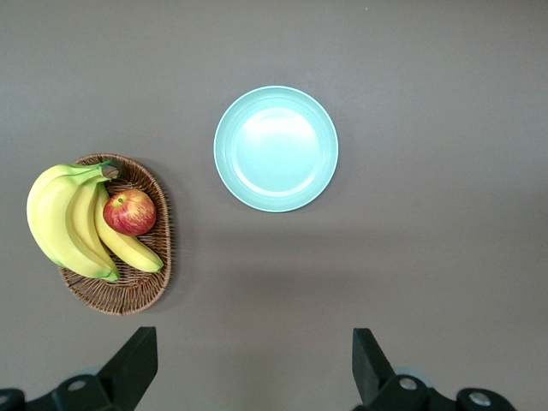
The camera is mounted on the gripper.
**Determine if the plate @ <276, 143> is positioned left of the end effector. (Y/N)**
N

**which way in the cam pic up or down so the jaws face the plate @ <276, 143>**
up

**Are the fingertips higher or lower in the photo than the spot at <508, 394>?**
higher

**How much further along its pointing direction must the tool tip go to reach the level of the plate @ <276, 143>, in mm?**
389

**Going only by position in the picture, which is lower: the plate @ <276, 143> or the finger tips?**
the finger tips

